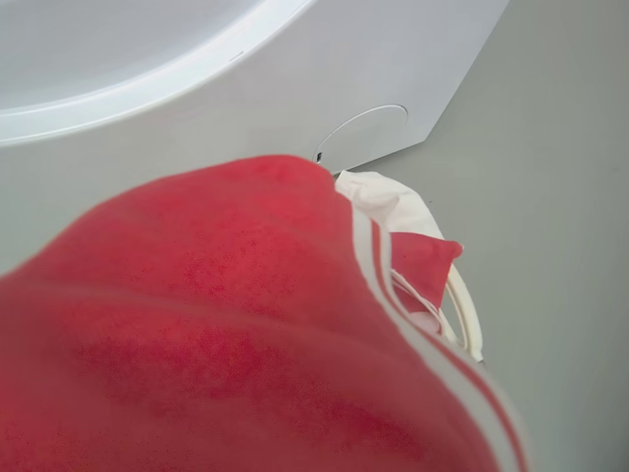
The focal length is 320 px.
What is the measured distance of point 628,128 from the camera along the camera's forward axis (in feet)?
1.625

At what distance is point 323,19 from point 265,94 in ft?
0.211

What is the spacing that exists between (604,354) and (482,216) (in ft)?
0.668

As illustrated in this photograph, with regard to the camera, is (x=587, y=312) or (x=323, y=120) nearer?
(x=323, y=120)

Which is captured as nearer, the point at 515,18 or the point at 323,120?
the point at 323,120

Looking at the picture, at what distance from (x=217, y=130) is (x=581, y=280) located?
45.7 cm

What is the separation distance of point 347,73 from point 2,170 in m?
0.256

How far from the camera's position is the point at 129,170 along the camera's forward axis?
0.244 m

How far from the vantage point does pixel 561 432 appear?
0.358 meters

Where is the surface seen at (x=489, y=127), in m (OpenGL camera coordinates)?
(0.260, 0.162, -0.494)

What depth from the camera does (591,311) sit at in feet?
1.316

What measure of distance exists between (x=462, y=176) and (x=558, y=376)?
263mm

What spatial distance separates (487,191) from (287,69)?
0.349m

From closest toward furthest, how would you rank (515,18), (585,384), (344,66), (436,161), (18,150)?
(18,150) → (344,66) → (585,384) → (436,161) → (515,18)

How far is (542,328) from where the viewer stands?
1.291ft

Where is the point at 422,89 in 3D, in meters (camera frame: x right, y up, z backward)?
(0.104, 0.143, -0.318)

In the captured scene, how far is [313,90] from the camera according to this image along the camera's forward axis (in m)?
0.254

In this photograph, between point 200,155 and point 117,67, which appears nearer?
point 117,67

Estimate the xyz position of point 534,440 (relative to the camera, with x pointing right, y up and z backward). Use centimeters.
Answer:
(23.3, -21.7, -35.5)

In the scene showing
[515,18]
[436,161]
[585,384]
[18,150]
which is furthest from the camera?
[515,18]

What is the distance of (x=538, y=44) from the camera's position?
560mm

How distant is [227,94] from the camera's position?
0.218 m

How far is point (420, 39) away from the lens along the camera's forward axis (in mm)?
252
